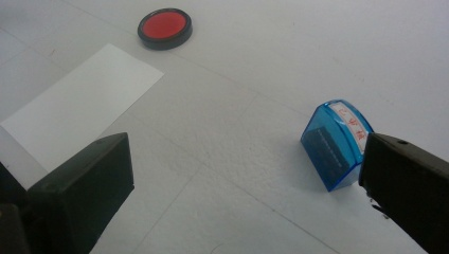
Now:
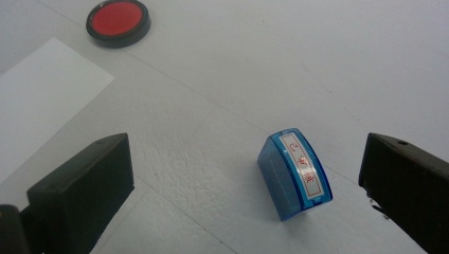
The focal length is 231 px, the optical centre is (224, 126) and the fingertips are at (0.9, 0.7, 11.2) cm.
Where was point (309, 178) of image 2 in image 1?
[361, 136]
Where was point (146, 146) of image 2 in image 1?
[197, 129]
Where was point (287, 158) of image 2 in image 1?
[338, 120]
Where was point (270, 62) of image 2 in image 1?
[304, 57]
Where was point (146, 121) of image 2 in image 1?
[195, 108]
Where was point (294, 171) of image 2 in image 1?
[347, 131]
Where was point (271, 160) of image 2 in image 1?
[319, 129]
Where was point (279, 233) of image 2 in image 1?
[327, 202]
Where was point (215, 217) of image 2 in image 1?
[265, 189]
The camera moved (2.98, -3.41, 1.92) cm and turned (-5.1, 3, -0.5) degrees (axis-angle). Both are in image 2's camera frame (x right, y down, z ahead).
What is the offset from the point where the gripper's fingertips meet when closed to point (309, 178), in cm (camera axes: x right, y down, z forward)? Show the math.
In image 1: (361, 136)
Lens distortion: small
Corrected for the turn = (361, 136) rotated by (5.1, -3, 0.5) degrees = (345, 117)
Shift in y = 117 - 178 = -61 px
Pixels from centre = 117 - 126 = -9 px
Depth = (focal length × move down - pixels from centre × move ahead) / shift = (231 × (-3.41) - (-9) × 1.92) / (-61) = (-787.71 - (-17.28)) / (-61) = -770.43 / (-61) = 12.6 cm
Right of the camera = (x - centre x) × depth / focal length = (309 - 224) × 12.6 / 231 = 4.6 cm
Down from the camera = (y - centre y) × depth / focal length = (178 - 126) × 12.6 / 231 = 2.8 cm
From the fingertips = (right, down, depth) - fingertips = (4.6, 2.8, 12.6) - (0.9, 0.7, 11.2) = (3.7, 2.1, 1.4) cm
Between the fingers? no
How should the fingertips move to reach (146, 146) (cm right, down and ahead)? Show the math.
In image 1: (197, 129)
Lens distortion: small
Corrected for the turn = (197, 129) rotated by (5.1, -3, 0.5) degrees = (185, 108)
Shift in x = 185 - 146 = 39 px
Pixels from centre = 185 - 224 = -39 px
Depth = (focal length × move right - pixels from centre × move ahead) / shift = (231 × 2.98 - (-39) × 1.92) / 39 = (688.38 - (-74.88)) / 39 = 763.26 / 39 = 19.6 cm
Right of the camera = (x - centre x) × depth / focal length = (146 - 224) × 19.6 / 231 = -6.6 cm
Down from the camera = (y - centre y) × depth / focal length = (146 - 126) × 19.6 / 231 = 1.7 cm
From the fingertips = (right, down, depth) - fingertips = (-6.6, 1.7, 19.6) - (0.9, 0.7, 11.2) = (-7.5, 1.0, 8.4) cm
Between the fingers? no
